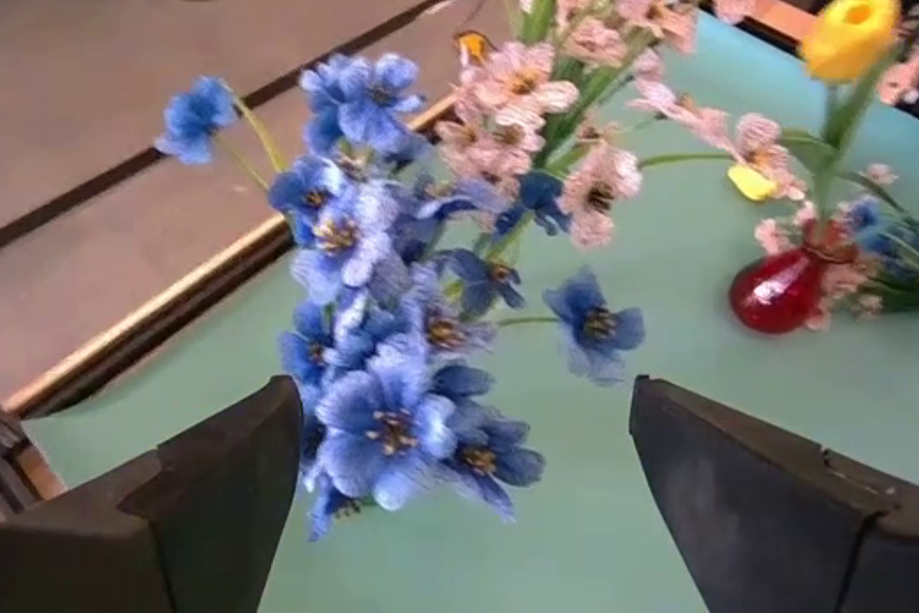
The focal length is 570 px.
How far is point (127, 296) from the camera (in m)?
1.494
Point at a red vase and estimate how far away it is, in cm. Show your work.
Location: (777, 286)
Opposite edges: (775, 253), (815, 309)
Apparent size = √((815 - 775)² + (309 - 253)²) = 69 px
Real size ≈ 5.9 cm
Depth = focal length × real size / apparent size = 570 × 5.9 / 69 = 48.7 cm
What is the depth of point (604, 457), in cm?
43.6
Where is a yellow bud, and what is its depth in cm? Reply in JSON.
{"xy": [847, 39], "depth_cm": 24.8}
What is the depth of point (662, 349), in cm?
48.8
